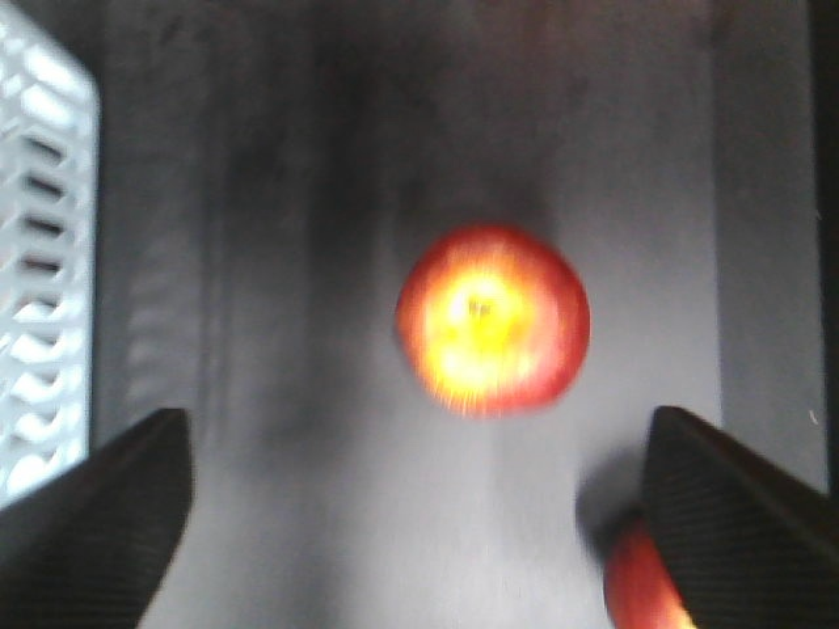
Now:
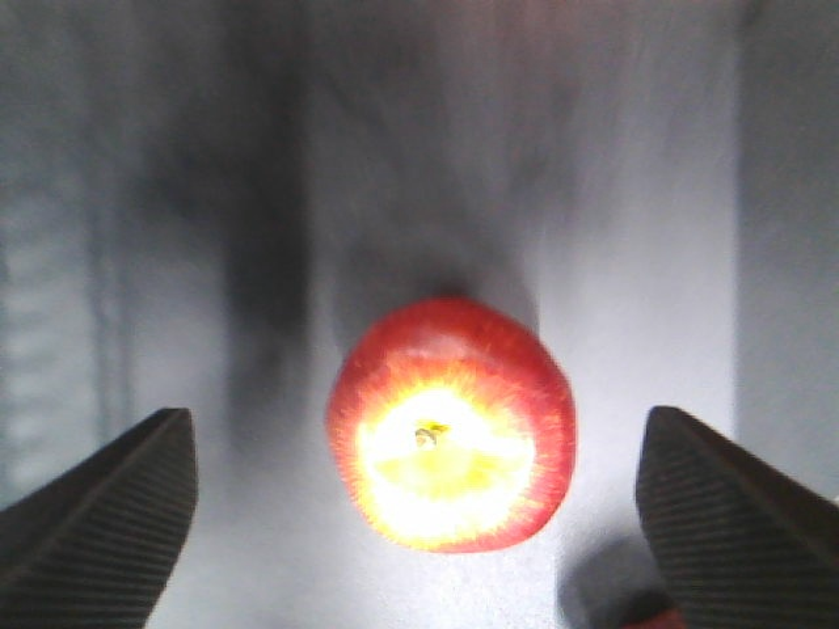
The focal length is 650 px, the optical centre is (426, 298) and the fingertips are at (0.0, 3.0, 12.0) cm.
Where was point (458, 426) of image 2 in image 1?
[499, 301]
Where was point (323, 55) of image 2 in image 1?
[391, 60]
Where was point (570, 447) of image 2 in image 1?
[583, 326]
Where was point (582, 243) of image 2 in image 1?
[593, 202]
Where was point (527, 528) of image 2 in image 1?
[552, 385]
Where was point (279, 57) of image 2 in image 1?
[358, 61]
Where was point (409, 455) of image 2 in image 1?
[463, 323]
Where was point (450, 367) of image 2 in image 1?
[495, 256]
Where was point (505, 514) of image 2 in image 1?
[535, 368]
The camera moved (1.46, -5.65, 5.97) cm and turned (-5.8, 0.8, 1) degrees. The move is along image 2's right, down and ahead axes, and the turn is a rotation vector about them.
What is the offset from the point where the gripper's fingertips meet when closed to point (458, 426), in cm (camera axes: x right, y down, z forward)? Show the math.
In image 1: (499, 301)
Lens distortion: small
With the camera's turn undone = (499, 301) rotated by (5.8, -0.8, -1) degrees = (490, 234)
Disparity in y = 234 - 426 = -192 px
Pixels from centre = 234 - 298 = -64 px
Depth = (focal length × move down - pixels from centre × move ahead) / disparity = (650 × (-5.65) - (-64) × 5.97) / (-192) = (-3672.5 - (-382.08)) / (-192) = -3290.42 / (-192) = 17.1 cm
Right of the camera = (x - centre x) × depth / focal length = (458 - 426) × 17.1 / 650 = 0.8 cm
Down from the camera = (y - centre y) × depth / focal length = (426 - 298) × 17.1 / 650 = 3.4 cm
Offset = (right, down, depth) - fingertips = (0.8, 3.4, 17.1) - (0.0, 3.0, 12.0) = (0.8, 0.4, 5.1) cm
Between the fingers? no
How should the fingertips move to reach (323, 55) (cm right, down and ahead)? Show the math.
In image 1: (391, 60)
Lens distortion: small
With the camera's turn undone = (391, 60) rotated by (5.8, -0.8, -1) degrees = (375, -17)
Disparity in y = -17 - 55 = -72 px
Pixels from centre = -17 - 298 = -315 px
Depth = (focal length × move down - pixels from centre × move ahead) / disparity = (650 × (-5.65) - (-315) × 5.97) / (-72) = (-3672.5 - (-1880.55)) / (-72) = -1791.95 / (-72) = 24.9 cm
Right of the camera = (x - centre x) × depth / focal length = (323 - 426) × 24.9 / 650 = -3.9 cm
Down from the camera = (y - centre y) × depth / focal length = (55 - 298) × 24.9 / 650 = -9.3 cm
Offset = (right, down, depth) - fingertips = (-3.9, -9.3, 24.9) - (0.0, 3.0, 12.0) = (-3.9, -12.3, 12.9) cm
Between the fingers? no
